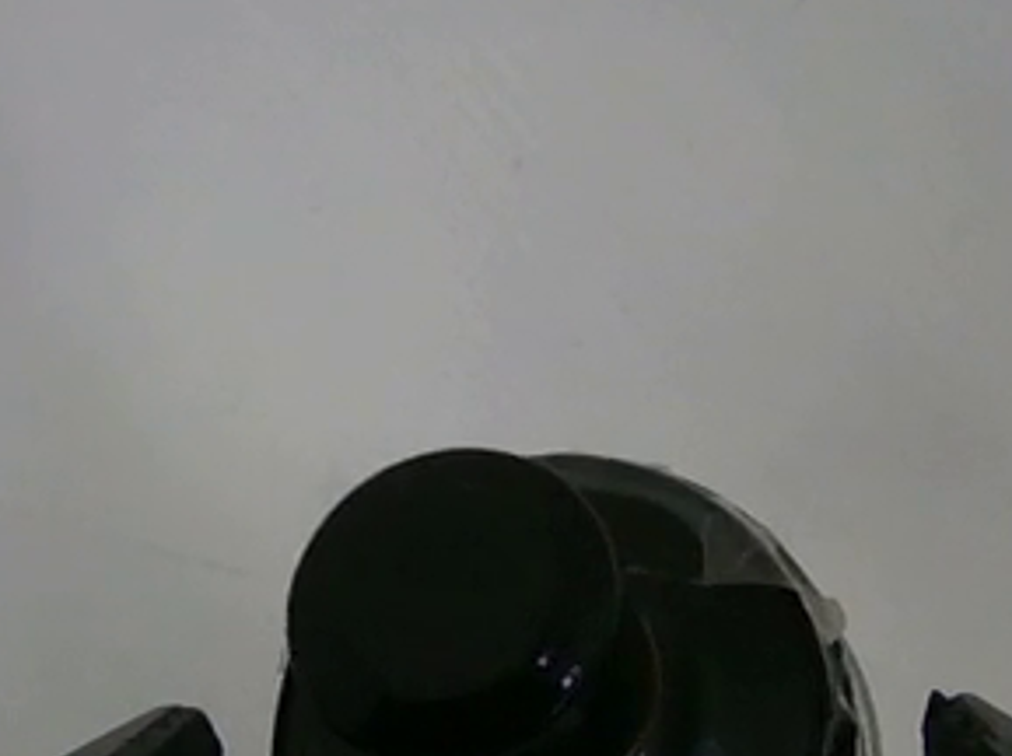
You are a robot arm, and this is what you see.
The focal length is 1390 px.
<question>How far into the scene is the black-topped bottle, counting from the camera? I need it in millimetres. No need to be exact. Don't use digits.</question>
<answer>Ninety-nine millimetres</answer>
<question>I'm wondering whether the black cap is less wide than 56 millimetres. Yes or no?</question>
<answer>Yes</answer>
<question>camera to the black cap distance pls
I need it in millimetres. No need to be exact. Don't use digits.</question>
<answer>Ninety-six millimetres</answer>
